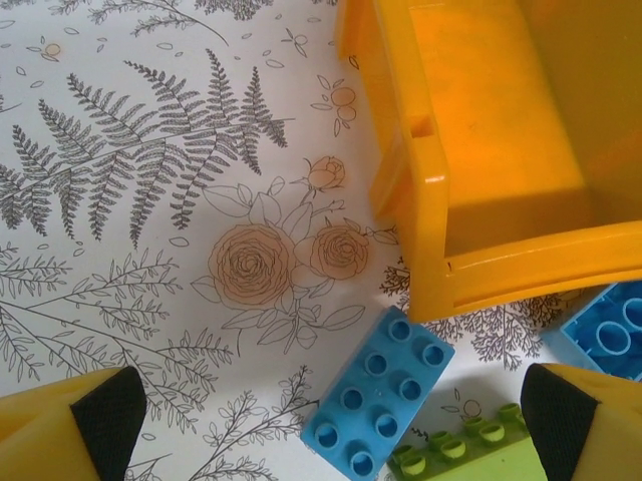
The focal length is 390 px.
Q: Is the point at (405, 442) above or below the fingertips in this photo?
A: Below.
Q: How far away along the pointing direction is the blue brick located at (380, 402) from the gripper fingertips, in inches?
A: Approximately 1.6 in.
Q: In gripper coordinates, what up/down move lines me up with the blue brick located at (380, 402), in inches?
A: Down 2.0 in.
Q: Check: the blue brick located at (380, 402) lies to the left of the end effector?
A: No.
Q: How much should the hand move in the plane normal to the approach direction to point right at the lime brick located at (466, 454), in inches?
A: Right 2.0 in, down 2.4 in.
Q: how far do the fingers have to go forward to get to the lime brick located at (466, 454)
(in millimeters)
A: Approximately 24 mm.
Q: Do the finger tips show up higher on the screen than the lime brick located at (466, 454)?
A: Yes.
